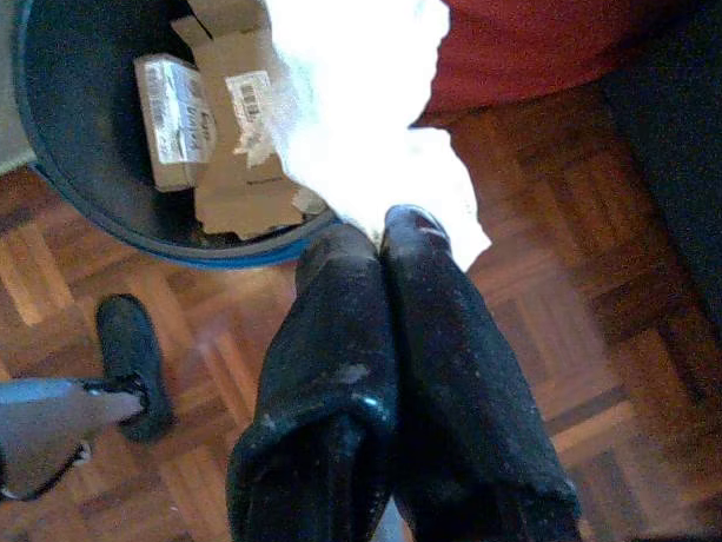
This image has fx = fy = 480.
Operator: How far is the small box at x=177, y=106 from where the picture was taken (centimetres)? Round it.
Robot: 46 centimetres
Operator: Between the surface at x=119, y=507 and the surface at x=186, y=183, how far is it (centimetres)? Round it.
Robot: 46 centimetres
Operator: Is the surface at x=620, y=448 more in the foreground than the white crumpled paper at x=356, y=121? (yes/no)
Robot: no
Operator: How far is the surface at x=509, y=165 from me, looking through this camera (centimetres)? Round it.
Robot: 61 centimetres
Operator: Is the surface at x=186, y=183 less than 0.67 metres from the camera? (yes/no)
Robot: yes
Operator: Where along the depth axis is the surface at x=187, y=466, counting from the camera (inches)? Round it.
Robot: 25 inches
